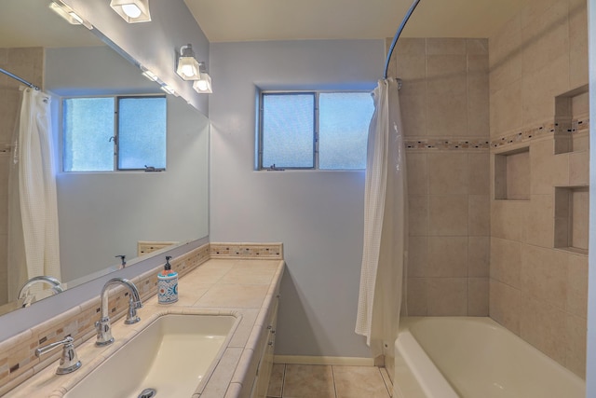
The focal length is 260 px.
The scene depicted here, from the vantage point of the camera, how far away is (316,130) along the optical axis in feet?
6.91

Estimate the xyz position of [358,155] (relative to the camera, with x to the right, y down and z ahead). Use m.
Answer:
(0.50, -0.36, 2.10)

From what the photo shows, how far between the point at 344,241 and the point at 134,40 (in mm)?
1722

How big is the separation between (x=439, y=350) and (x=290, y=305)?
1084mm

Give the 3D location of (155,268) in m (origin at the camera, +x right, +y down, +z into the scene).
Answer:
(-0.73, 0.36, 1.32)

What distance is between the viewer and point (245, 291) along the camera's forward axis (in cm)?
131

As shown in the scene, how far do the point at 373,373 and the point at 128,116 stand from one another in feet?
7.45

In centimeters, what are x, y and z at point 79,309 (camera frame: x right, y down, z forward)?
(-75, 38, 87)

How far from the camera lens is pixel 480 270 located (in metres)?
1.91

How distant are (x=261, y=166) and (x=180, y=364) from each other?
4.77 feet

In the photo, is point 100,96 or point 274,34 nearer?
point 100,96

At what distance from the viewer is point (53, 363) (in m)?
0.75

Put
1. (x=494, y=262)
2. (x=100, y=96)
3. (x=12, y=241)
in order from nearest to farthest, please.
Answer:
(x=12, y=241) → (x=100, y=96) → (x=494, y=262)

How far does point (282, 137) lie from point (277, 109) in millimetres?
241

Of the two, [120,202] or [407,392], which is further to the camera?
[407,392]

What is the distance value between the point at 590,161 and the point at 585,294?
1.50 metres

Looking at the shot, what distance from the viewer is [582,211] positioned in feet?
4.47

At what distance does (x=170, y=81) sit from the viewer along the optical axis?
4.88 ft

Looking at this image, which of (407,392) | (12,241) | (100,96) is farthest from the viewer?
(407,392)

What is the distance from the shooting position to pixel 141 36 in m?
1.23

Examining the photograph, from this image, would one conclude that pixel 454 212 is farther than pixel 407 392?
Yes

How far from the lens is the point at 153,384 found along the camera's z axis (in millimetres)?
896

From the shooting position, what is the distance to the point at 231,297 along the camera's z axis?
1229mm
